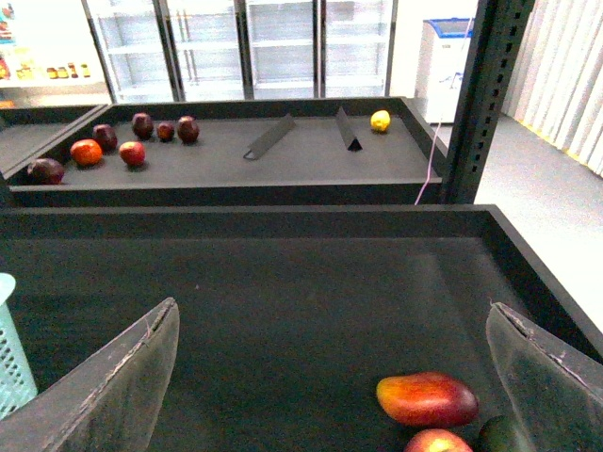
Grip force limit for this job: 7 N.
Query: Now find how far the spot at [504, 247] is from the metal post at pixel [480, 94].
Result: My estimate is 29.5 cm.
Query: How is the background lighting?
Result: The background is very bright and looks washed out in places.
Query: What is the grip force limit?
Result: 7 N
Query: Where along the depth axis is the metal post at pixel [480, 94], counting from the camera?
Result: That's 70.3 cm.
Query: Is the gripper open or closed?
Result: The gripper is open, with its jaws wide apart.
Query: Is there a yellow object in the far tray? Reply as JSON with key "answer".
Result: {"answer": "yes"}
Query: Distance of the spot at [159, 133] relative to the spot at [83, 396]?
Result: It comes to 142.3 cm.
